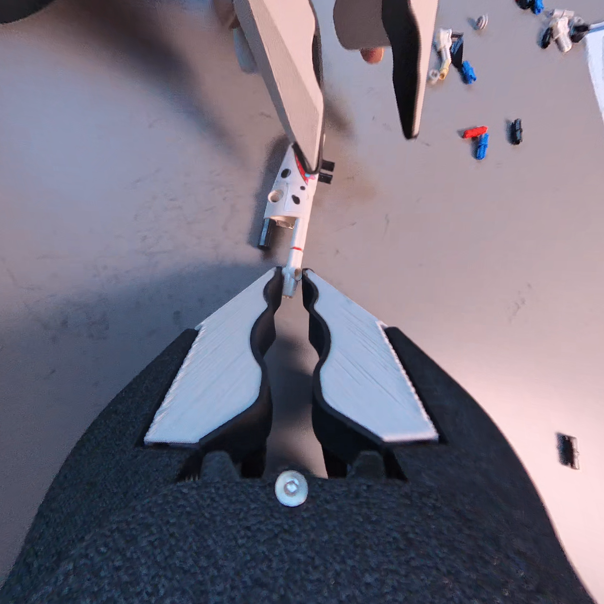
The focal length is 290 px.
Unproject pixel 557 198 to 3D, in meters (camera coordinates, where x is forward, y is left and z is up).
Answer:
(0.193, -0.165, 0.067)

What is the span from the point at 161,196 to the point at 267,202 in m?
0.058

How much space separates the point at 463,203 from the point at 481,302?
62mm

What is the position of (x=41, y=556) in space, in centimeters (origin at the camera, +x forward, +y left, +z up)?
(4.6, 4.2, -4.1)

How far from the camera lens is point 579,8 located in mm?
228

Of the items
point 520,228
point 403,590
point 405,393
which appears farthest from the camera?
point 520,228

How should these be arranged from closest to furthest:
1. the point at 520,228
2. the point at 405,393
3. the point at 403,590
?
1. the point at 403,590
2. the point at 405,393
3. the point at 520,228

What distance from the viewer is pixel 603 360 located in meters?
0.176

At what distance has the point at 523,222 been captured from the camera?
18.6cm

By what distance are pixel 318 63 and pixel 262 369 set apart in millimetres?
118

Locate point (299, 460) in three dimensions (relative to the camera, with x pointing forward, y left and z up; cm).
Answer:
(14.2, 0.2, -7.7)

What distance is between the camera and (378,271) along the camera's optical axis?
167mm

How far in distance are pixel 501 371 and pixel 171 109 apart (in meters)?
0.239

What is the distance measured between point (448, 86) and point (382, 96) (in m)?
0.048

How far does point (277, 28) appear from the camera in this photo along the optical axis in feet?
0.333

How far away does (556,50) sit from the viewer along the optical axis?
0.217 m

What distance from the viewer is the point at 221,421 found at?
0.067 m

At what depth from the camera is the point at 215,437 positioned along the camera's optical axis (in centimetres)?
6.4

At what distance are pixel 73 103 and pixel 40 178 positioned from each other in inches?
1.88

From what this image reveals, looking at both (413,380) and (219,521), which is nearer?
(219,521)

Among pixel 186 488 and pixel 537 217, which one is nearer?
pixel 186 488

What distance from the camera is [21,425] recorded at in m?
0.127

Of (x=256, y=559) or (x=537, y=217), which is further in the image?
(x=537, y=217)
